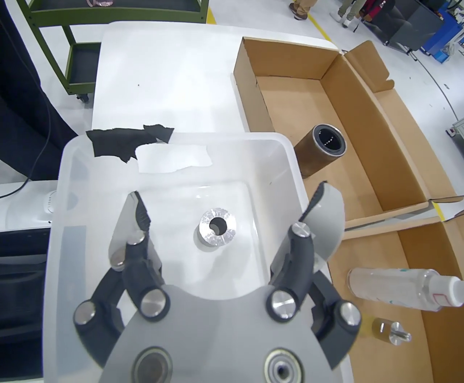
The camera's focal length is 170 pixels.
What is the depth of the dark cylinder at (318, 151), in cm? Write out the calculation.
Actual size ~ 4.9 cm
Opposite edges: (307, 133), (327, 165)
Apparent size = sqrt((327 - 307)**2 + (165 - 133)**2) = 38 px
Depth = focal length * actual size / apparent size = 170 * 4.9 / 38 = 21.9 cm
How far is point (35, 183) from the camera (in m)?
0.431
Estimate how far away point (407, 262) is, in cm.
24.8
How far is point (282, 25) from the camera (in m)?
1.831
